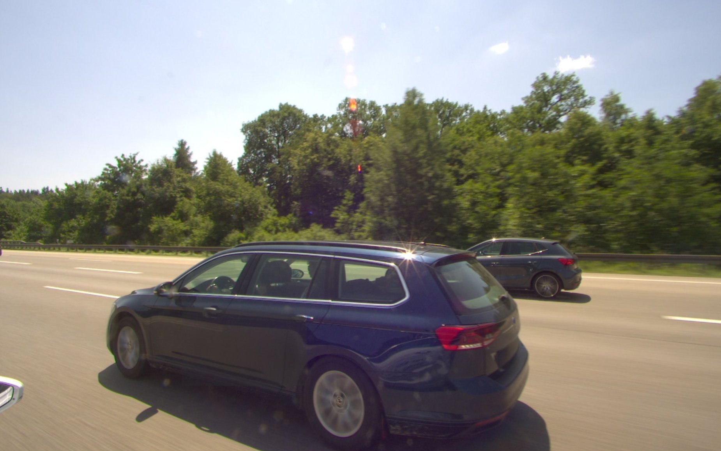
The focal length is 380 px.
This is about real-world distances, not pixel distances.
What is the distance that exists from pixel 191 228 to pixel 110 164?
2210 cm

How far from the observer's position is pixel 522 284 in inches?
94.5

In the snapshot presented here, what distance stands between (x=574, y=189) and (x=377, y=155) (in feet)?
41.9

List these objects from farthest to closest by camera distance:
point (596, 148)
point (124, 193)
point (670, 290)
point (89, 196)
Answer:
point (89, 196), point (124, 193), point (596, 148), point (670, 290)

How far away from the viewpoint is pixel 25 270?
58.3 ft

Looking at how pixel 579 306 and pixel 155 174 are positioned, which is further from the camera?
pixel 155 174

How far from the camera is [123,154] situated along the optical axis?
54575mm

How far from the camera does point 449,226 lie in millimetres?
25862

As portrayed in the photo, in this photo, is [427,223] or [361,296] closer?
[361,296]

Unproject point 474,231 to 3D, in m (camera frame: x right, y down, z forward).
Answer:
(7.48, 0.36, 24.98)

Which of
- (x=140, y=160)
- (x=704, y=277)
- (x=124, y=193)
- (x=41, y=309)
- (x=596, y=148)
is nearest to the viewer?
(x=41, y=309)

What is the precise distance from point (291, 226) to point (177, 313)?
124 ft

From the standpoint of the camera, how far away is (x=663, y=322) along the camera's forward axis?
6.70 metres

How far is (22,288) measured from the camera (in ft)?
37.4

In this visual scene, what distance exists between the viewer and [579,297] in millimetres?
8683

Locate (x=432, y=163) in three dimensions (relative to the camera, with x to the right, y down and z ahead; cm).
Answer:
(509, -421, 2731)

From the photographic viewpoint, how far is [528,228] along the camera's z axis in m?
21.9

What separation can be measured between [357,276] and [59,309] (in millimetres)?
8426

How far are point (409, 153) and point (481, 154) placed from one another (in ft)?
69.1

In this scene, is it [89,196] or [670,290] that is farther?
[89,196]

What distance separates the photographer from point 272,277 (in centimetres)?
319

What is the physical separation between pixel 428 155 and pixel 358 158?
669 inches

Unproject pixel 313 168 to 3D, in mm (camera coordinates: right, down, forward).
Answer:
(-5308, -6189, 43311)
